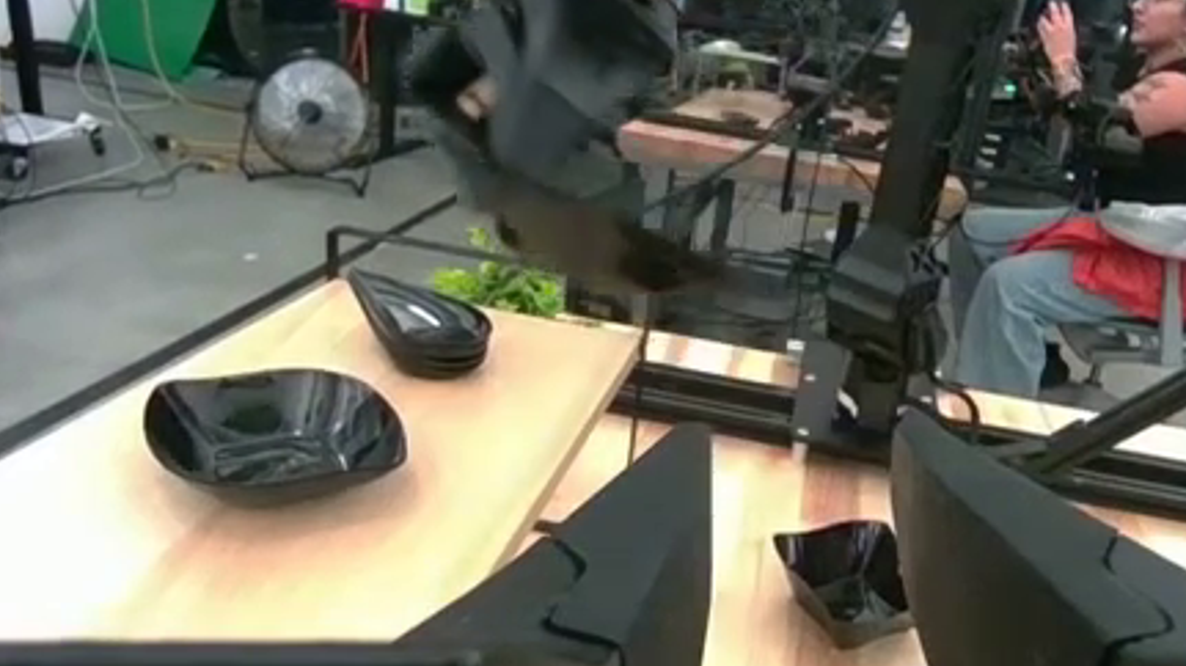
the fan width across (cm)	49.1
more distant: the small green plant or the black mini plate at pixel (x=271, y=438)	small green plant
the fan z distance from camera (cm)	379.0
